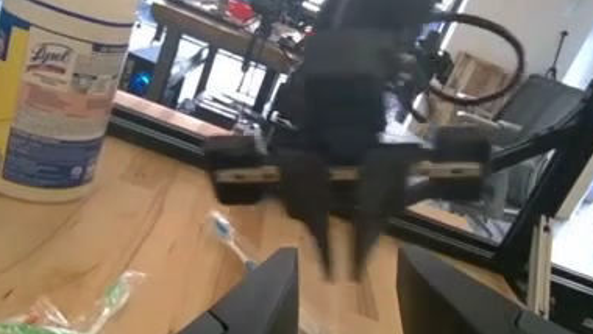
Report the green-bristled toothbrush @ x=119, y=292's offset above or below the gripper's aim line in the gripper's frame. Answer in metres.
The TCP, moving up or down in the end effector's frame to center on the green-bristled toothbrush @ x=119, y=292, needs to go 0.170 metres down.

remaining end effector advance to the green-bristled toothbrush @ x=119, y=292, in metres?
The forward offset of the green-bristled toothbrush @ x=119, y=292 from the gripper's fingertips along the approach axis is 0.245 metres.

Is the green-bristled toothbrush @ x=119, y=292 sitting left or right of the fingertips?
In this image, the green-bristled toothbrush @ x=119, y=292 sits on the gripper's left.

